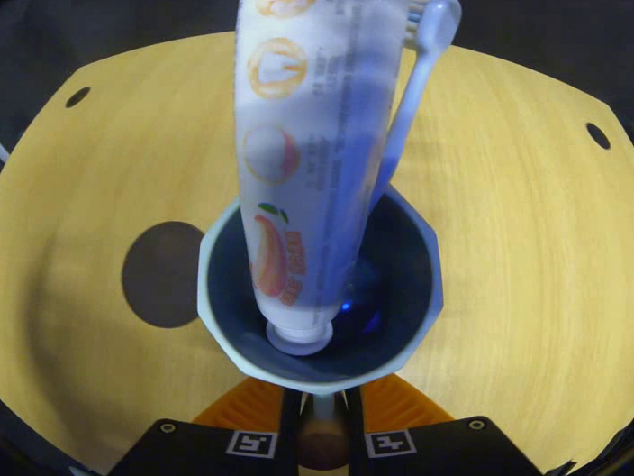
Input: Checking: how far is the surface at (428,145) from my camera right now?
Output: 9.0 in
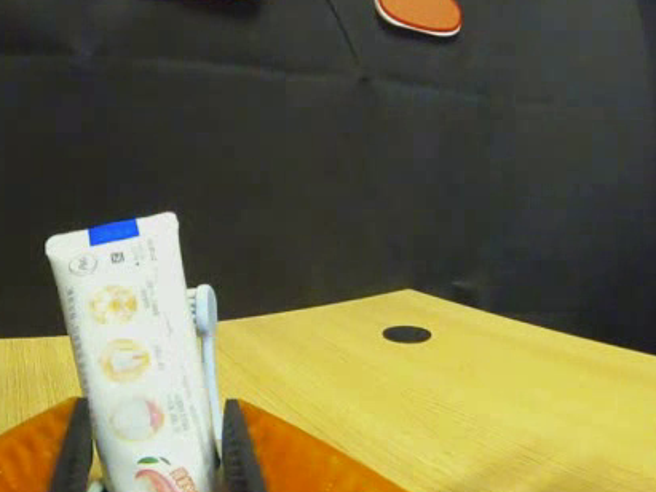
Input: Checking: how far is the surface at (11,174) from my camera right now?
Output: 16.1 in
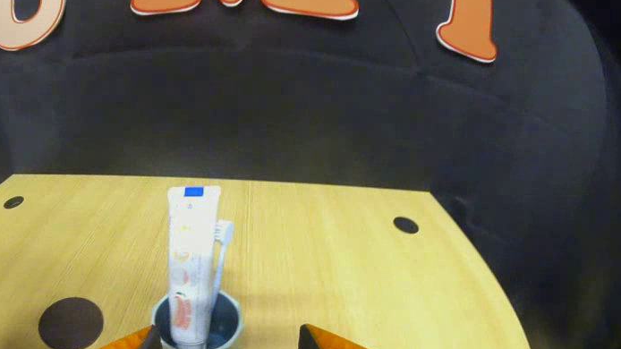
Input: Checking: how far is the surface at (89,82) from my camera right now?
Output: 15.4 in
